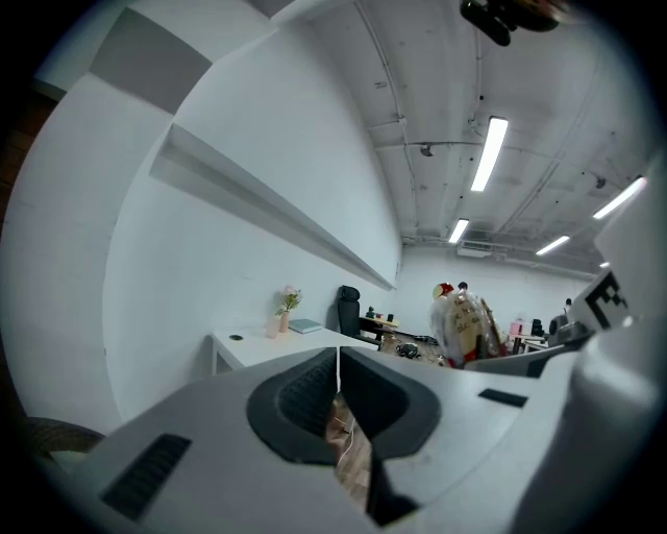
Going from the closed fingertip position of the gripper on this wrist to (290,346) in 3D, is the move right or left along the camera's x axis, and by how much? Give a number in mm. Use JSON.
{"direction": "left", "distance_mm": 239}

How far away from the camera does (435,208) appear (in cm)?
319.2

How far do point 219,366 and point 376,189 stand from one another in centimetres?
250.6

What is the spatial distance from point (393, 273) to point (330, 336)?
3268 millimetres

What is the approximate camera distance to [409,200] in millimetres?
2974

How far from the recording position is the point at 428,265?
4.761 metres

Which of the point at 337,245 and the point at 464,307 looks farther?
the point at 337,245

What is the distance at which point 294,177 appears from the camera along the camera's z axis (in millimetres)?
797

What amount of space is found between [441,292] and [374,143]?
2455 mm

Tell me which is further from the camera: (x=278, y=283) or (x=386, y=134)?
(x=386, y=134)

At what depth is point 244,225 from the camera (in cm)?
74.4

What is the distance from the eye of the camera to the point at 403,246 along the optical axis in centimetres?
525.4

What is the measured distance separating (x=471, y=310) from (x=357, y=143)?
1.916 metres

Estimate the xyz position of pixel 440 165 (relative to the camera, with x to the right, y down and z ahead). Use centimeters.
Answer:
(173.5, -170.6, 206.4)

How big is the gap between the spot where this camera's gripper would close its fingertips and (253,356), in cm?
62.3

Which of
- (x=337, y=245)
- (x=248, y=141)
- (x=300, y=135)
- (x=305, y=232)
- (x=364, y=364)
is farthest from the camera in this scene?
(x=337, y=245)

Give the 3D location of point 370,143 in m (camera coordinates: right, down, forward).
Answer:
(0.465, -1.678, 1.775)

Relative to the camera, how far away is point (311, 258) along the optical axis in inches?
49.75

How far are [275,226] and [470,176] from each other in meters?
3.290

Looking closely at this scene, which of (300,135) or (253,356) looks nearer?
(253,356)

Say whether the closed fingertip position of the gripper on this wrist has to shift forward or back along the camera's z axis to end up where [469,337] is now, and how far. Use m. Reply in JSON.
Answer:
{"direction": "forward", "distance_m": 0.021}

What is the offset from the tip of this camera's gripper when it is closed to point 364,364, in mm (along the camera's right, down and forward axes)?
(8, 2, -29)

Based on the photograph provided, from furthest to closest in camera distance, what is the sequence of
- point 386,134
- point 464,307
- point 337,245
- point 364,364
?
1. point 386,134
2. point 337,245
3. point 464,307
4. point 364,364

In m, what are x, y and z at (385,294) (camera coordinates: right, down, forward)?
(1.258, 0.696, 3.904)

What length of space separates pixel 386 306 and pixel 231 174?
169.30 inches

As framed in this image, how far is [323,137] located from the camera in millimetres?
954

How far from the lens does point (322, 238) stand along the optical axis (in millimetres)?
1325
